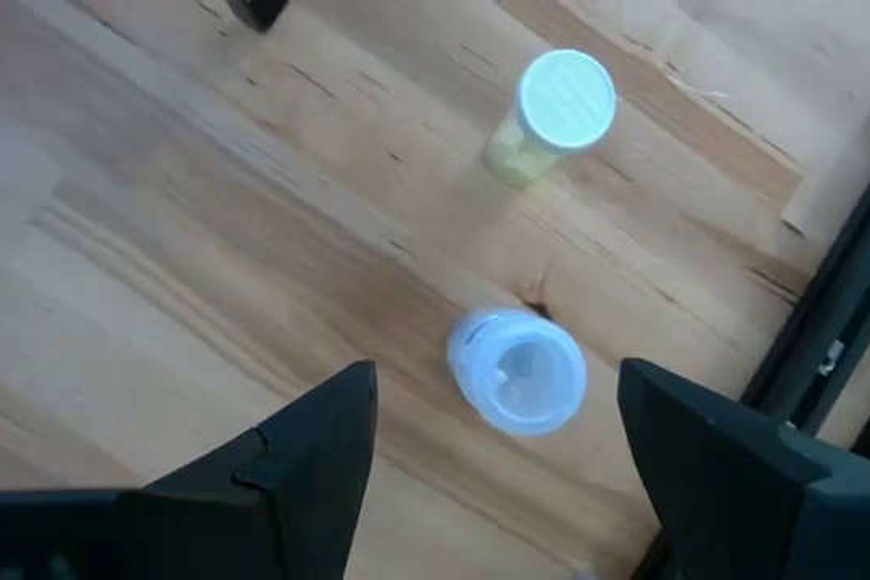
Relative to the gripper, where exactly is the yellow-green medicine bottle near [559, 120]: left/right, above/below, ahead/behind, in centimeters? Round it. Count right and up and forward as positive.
(2, 5, 5)
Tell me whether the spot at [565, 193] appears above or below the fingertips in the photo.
above
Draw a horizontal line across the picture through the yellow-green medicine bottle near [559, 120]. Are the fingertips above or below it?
below
